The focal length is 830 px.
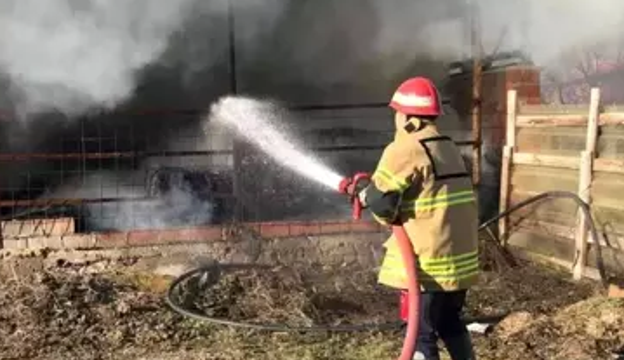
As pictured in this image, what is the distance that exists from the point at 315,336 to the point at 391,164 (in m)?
2.24

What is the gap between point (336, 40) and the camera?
11000mm

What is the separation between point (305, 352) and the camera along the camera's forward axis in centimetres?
569

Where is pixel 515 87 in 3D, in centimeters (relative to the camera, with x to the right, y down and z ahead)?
(216, -99, 909)

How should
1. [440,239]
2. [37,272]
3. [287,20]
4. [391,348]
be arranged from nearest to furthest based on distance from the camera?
1. [440,239]
2. [391,348]
3. [37,272]
4. [287,20]

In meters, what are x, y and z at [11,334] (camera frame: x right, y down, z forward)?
(-2.23, 1.15, 6.02)

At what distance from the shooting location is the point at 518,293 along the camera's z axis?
7.38 metres

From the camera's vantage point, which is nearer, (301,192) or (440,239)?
(440,239)

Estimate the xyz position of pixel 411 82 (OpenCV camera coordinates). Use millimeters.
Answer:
(509, -504, 4357)

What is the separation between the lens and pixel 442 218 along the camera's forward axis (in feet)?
14.0

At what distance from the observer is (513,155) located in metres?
8.80

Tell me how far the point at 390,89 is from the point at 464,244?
7.47 metres

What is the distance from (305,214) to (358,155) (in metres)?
2.07

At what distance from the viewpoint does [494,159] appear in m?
9.60

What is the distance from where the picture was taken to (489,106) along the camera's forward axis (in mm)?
10292

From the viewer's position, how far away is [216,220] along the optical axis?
8.65 metres

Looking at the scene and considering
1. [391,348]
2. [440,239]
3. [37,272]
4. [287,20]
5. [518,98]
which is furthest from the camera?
[287,20]

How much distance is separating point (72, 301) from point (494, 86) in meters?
5.55

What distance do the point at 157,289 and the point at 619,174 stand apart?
418 cm

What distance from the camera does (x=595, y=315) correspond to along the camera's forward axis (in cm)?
621

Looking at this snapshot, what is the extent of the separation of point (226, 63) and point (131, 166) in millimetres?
1999

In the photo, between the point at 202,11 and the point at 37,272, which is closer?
the point at 37,272
